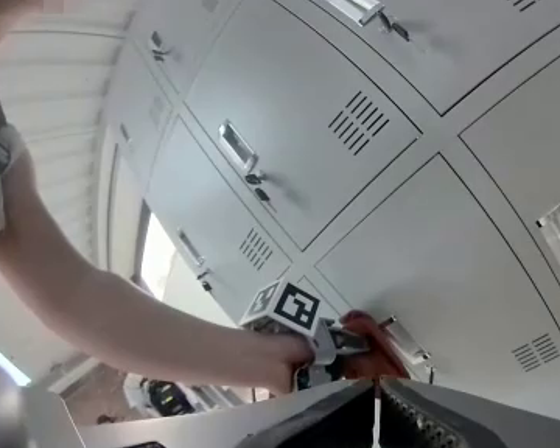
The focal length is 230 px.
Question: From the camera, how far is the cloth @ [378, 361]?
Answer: About 295 mm.

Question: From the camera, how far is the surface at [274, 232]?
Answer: About 430 mm.

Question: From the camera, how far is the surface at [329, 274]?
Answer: About 378 mm.

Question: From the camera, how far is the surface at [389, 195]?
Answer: About 293 mm.

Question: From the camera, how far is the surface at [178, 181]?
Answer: About 590 mm.

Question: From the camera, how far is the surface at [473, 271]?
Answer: About 233 mm.

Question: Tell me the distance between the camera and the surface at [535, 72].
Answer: Estimated at 150 mm.

